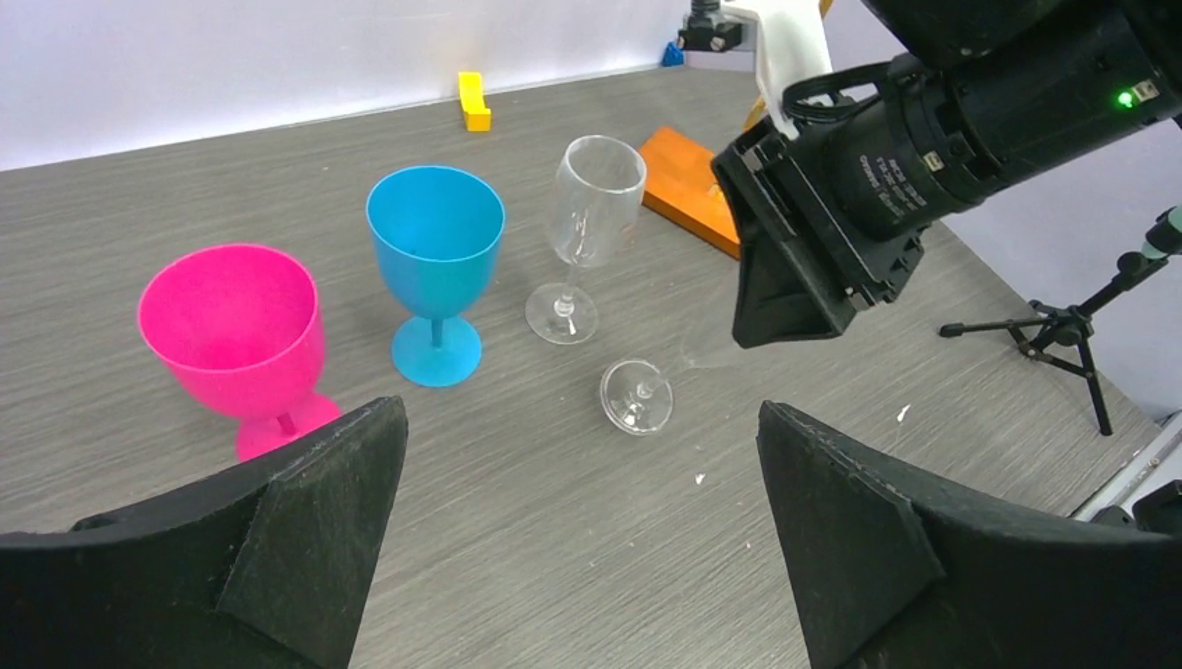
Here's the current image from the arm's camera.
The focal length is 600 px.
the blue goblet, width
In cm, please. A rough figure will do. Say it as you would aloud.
Seven centimetres.
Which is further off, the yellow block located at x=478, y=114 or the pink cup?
The yellow block.
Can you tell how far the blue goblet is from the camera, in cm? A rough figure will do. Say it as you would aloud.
Forty-two centimetres.
